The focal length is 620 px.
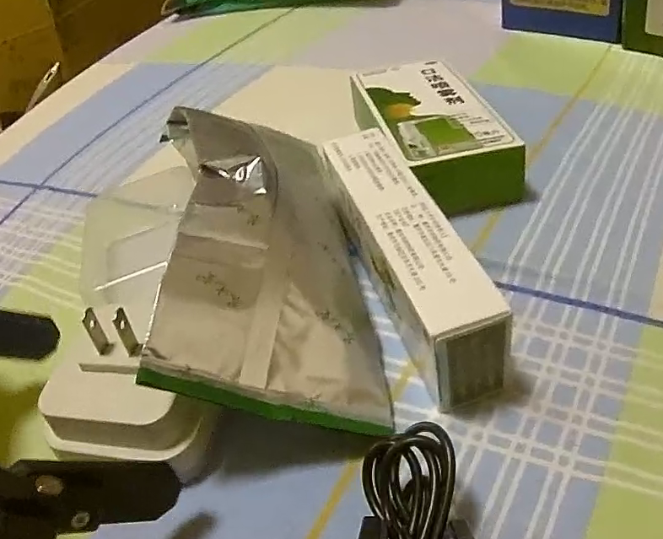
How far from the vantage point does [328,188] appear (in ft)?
0.884

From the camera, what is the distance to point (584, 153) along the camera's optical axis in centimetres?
30.9

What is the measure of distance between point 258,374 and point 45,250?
0.201 metres

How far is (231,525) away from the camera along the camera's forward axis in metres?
0.183

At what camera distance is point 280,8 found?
569 mm

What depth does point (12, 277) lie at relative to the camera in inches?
12.41

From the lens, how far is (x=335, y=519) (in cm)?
17.9

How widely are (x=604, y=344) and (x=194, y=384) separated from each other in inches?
5.60

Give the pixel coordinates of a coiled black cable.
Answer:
[412, 501]

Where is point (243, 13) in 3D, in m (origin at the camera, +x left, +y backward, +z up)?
(0.089, -0.576, 0.250)

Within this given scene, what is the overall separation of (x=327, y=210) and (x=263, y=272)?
0.186ft

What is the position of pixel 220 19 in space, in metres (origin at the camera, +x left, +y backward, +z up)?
(0.110, -0.574, 0.243)

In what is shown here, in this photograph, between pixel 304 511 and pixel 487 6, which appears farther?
pixel 487 6

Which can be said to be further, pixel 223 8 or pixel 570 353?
pixel 223 8

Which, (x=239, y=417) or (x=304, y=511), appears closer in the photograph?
(x=304, y=511)

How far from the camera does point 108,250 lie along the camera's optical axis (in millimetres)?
312

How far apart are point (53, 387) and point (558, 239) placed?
0.209 metres

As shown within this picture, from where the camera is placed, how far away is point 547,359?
212 millimetres
